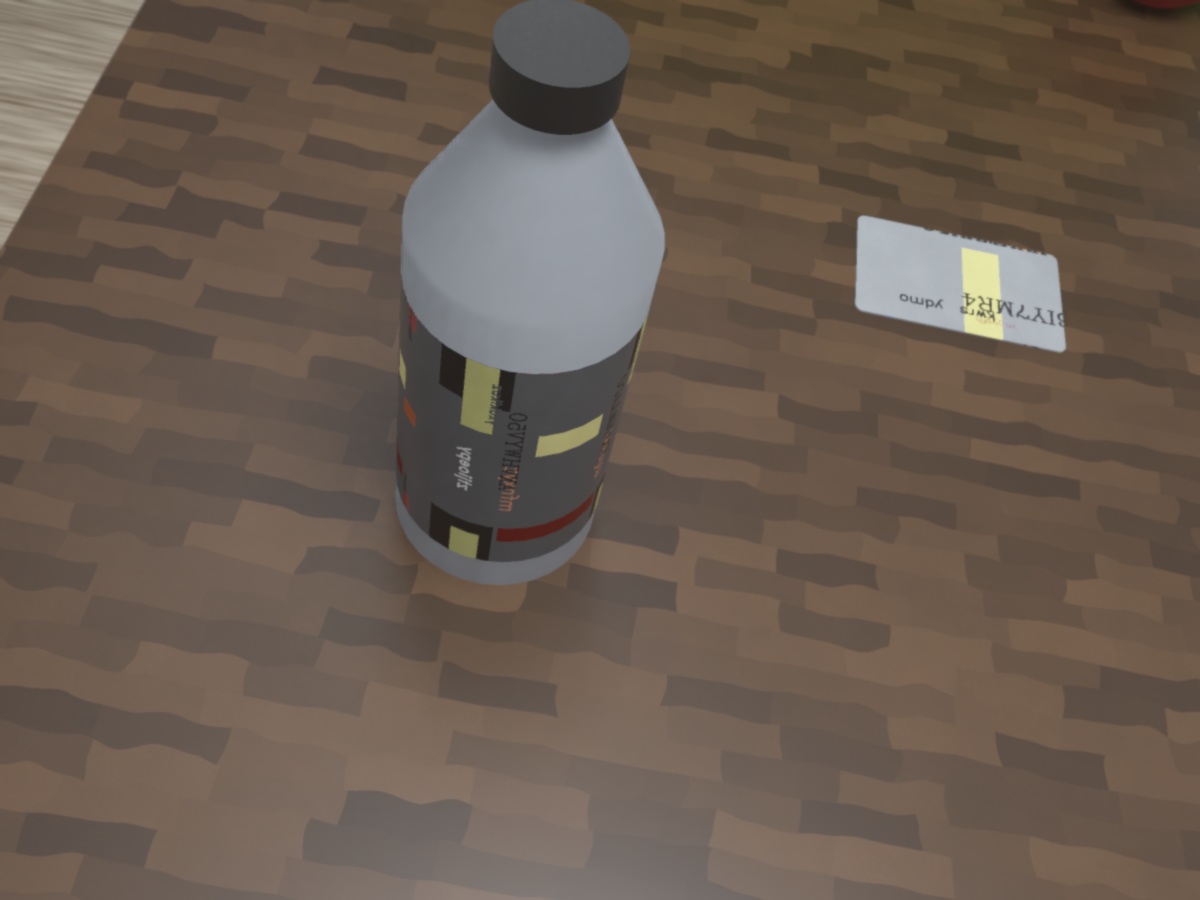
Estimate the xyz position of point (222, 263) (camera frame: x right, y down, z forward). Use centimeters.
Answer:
(-13.9, -6.9, 46.4)

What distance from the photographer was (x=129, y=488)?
0.406 m

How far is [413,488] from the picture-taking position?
38.3cm

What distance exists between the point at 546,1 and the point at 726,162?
26.4cm

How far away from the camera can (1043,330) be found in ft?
1.657

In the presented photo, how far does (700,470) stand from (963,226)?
182 millimetres

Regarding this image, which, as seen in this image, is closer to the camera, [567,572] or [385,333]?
[567,572]

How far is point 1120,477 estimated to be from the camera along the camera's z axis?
1.537 feet

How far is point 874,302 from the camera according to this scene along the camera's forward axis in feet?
1.642

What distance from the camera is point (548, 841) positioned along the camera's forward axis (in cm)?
36.0

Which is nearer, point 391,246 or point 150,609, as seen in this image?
point 150,609

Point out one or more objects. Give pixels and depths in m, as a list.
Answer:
- bottle [523,304]: 0.298 m

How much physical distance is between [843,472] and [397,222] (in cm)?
19.5

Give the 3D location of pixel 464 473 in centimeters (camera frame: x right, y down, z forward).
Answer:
(-3.8, 0.7, 35.6)

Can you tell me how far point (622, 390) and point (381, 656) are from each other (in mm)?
114

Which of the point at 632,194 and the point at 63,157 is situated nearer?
the point at 632,194

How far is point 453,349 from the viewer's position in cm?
31.6

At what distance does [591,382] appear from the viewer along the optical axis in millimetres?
327
